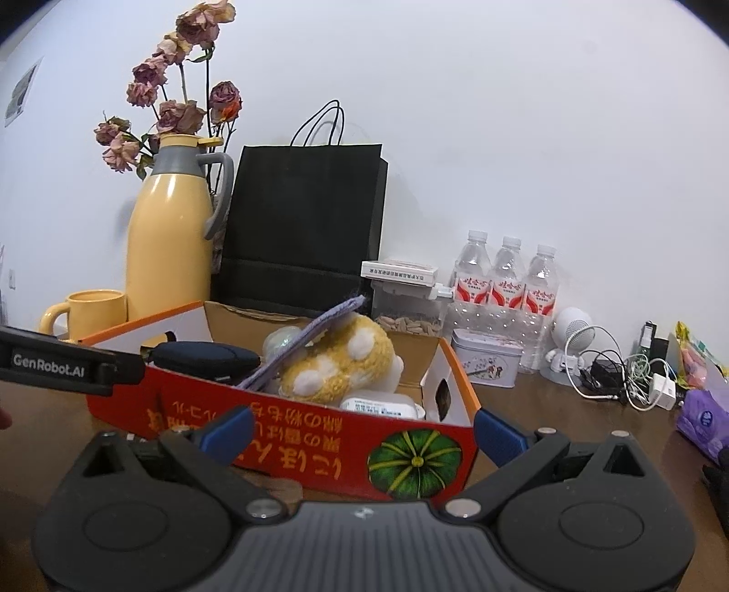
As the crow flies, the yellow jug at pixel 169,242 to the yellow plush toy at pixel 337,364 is 0.31 m.
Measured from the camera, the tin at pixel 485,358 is 0.46 m away.
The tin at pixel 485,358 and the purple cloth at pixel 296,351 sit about 0.29 m from each other.
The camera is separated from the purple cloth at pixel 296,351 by 0.27 m.
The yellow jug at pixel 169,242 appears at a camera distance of 0.39 m.
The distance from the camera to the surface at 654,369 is 0.46 m.
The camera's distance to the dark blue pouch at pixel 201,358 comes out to 0.27 m.
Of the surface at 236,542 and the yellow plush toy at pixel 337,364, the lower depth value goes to the surface at 236,542.
